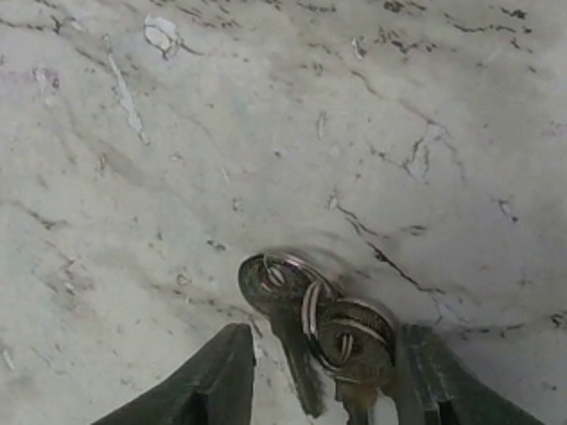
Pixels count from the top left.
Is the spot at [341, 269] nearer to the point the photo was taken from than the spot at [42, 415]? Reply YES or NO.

YES

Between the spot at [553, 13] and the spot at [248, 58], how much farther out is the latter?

Close to 1.1 inches.

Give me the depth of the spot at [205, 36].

Roughly 5.7 inches from the viewpoint.

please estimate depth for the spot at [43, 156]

I'd estimate 6.9 inches.

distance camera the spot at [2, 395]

The spot at [2, 395] sits about 8.6 inches away.

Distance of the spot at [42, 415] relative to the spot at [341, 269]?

I'd say 4.5 inches.

